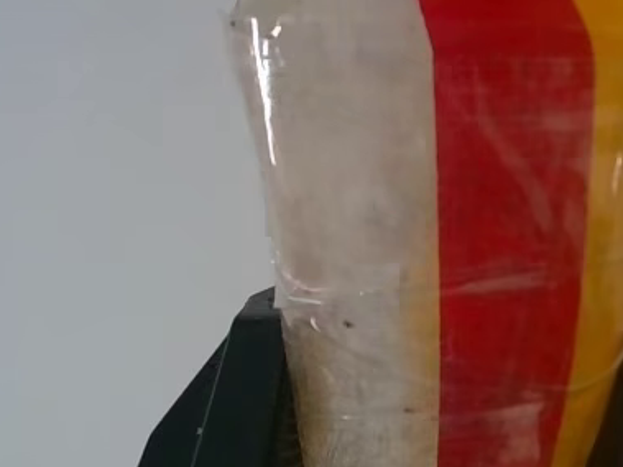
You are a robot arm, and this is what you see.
The spot at (459,282) sits 6.0 centimetres from the camera.
From the viewpoint of this photo, the spot at (452,305) is 6.1 centimetres away.
The estimated depth of the spot at (326,138) from the camera is 6.1 centimetres.
Seen from the camera, the spot at (303,217) lies at a depth of 6.4 centimetres.
The z-distance from the camera to the spot at (206,403) is 6.8 centimetres.
The photo places the spot at (161,443) at a depth of 6.5 centimetres.
The actual distance between the spot at (303,217) and the spot at (459,282) is close to 1.6 centimetres.
The spot at (387,388) lies at roughly 6.6 centimetres from the camera.
